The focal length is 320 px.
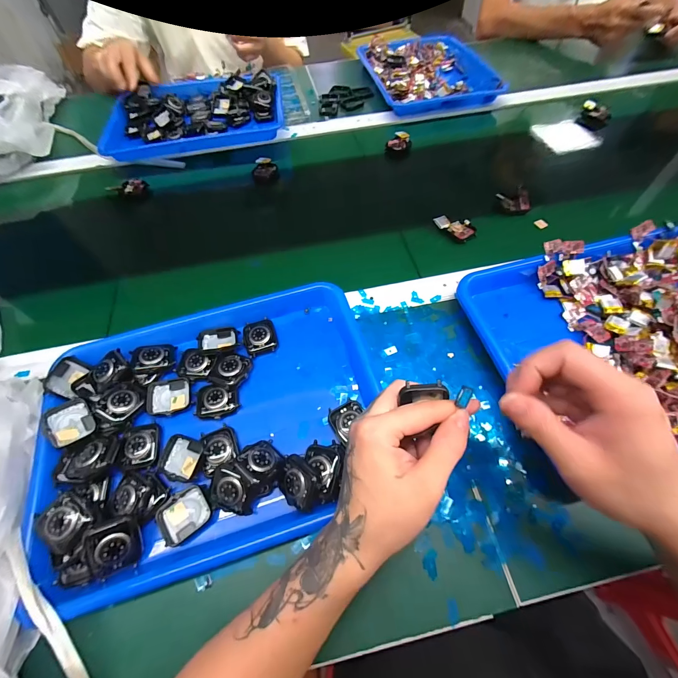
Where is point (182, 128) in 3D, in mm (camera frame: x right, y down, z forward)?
(-294, -397, 597)

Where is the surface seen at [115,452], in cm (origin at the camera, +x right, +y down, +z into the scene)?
(-21.3, 10.8, 30.2)

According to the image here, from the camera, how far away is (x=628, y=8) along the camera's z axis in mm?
637

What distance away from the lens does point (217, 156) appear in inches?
23.41

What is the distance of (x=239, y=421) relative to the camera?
12.93 inches

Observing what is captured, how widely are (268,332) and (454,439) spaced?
0.779 ft

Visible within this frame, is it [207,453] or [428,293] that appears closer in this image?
[207,453]

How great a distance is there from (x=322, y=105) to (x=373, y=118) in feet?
0.368

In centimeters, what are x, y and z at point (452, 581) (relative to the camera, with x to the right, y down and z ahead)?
(9.5, 20.3, 26.5)

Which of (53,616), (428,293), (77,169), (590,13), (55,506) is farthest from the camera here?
(590,13)

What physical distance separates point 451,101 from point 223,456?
735mm

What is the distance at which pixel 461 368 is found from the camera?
356 millimetres

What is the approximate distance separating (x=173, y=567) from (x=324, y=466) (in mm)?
153

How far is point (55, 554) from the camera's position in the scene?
10.20 inches

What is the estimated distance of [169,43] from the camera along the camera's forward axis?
0.749 m

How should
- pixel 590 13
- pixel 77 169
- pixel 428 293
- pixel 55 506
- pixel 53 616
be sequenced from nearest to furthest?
pixel 53 616, pixel 55 506, pixel 428 293, pixel 77 169, pixel 590 13

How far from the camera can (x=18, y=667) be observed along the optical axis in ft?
0.789

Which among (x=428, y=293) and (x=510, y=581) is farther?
(x=428, y=293)

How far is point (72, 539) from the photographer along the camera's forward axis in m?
0.264

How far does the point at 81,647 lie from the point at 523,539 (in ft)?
1.179

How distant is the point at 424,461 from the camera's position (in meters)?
0.204

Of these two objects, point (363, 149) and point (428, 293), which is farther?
point (363, 149)

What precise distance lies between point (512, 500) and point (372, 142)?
0.624m
